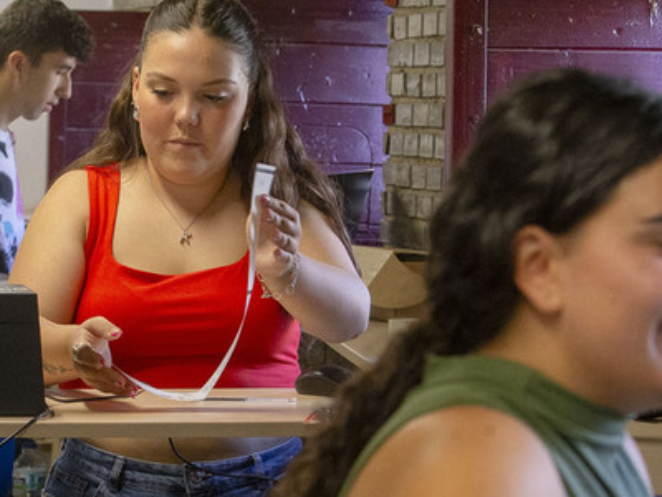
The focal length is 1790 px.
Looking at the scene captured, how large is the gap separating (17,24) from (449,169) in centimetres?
124

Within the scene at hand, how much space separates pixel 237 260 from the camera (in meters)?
2.88

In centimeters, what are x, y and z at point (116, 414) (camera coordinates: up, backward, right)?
(-27, -286, -35)

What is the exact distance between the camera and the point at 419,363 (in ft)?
5.33

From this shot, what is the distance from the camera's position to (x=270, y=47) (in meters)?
5.51

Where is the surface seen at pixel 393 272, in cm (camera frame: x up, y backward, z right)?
(-6, -448, 15)

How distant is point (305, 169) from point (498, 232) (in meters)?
1.55

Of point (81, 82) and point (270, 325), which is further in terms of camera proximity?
point (81, 82)

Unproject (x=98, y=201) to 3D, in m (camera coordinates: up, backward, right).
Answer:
(0.08, -2.91, -0.38)

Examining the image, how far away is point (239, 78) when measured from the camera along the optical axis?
2.86 m

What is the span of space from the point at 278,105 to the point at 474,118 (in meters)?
1.11

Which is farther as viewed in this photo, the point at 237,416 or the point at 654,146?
the point at 237,416

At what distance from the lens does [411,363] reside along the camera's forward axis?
1.63 m

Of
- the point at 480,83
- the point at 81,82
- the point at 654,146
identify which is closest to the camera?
the point at 654,146

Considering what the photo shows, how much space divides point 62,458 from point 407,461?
151 centimetres

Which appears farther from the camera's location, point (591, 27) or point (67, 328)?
point (591, 27)

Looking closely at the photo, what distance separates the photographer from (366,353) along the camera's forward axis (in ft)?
13.4

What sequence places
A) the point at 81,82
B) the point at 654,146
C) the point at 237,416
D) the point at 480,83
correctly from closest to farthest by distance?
the point at 654,146 < the point at 237,416 < the point at 480,83 < the point at 81,82

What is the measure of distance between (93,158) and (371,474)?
1.64m

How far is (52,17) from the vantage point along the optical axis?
15.1ft

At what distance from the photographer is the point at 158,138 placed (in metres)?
2.86

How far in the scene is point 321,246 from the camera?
2.96 meters

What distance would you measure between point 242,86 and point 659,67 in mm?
1643
